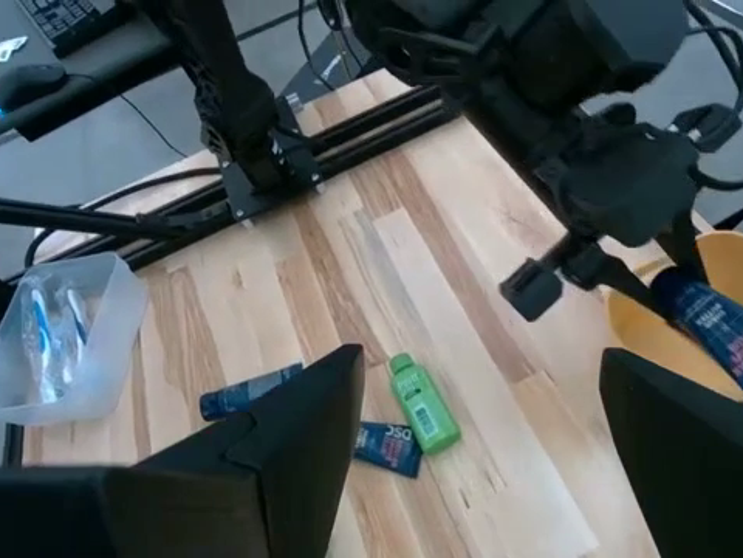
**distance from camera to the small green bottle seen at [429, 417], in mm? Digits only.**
452

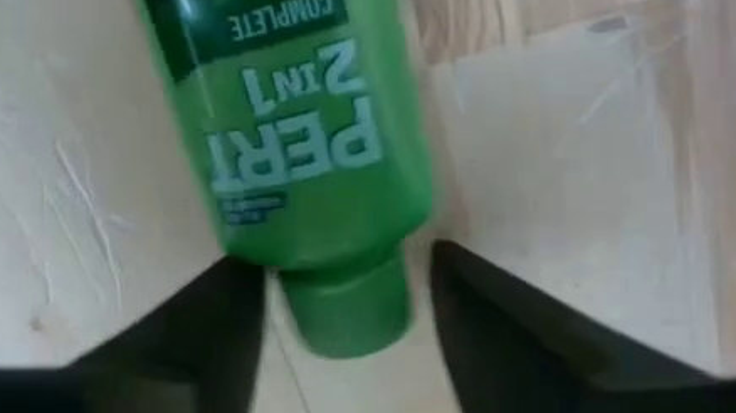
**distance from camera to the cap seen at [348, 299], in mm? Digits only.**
87

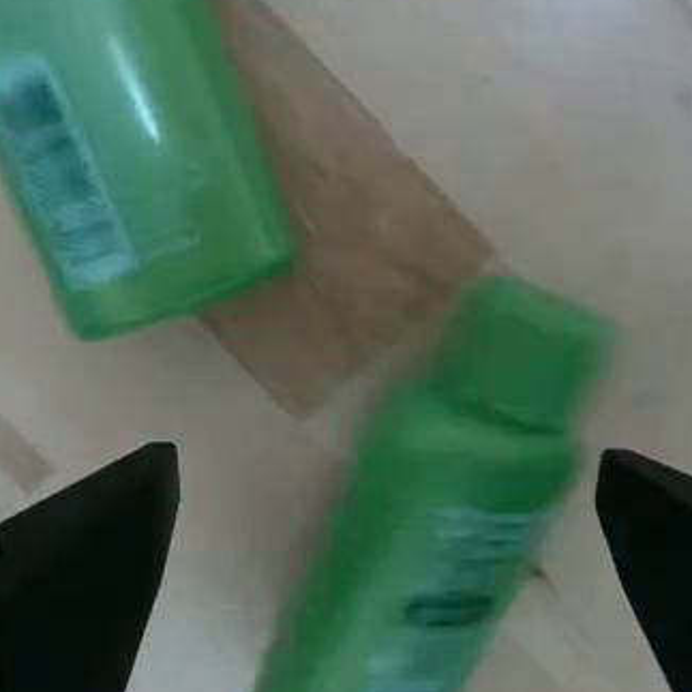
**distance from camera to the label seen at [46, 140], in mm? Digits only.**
93

